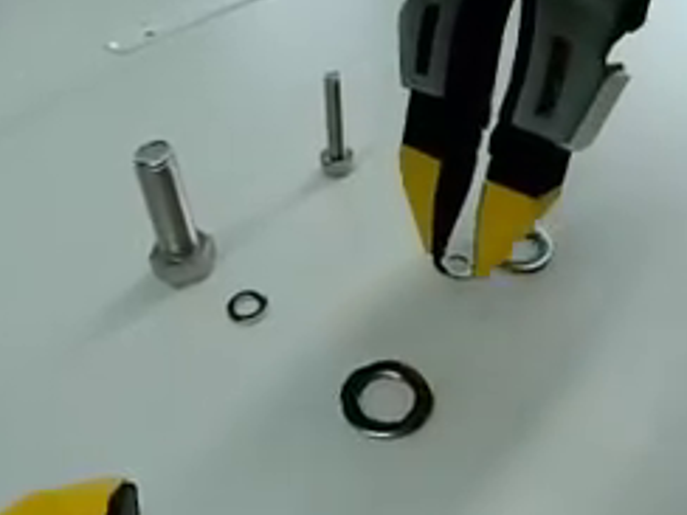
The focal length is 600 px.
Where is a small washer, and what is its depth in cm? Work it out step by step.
Position in the image: (373, 372)
Opposite edges: (342, 399), (432, 399)
Apparent size = 432 - 342 = 90 px
Physical size ≈ 3.5 cm
Depth = focal length × physical size / apparent size = 600 × 3.5 / 90 = 23.3 cm
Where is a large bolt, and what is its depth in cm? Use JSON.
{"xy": [181, 246], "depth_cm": 26.7}
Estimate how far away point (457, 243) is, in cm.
30.1
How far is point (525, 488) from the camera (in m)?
0.198
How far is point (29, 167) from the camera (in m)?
0.353
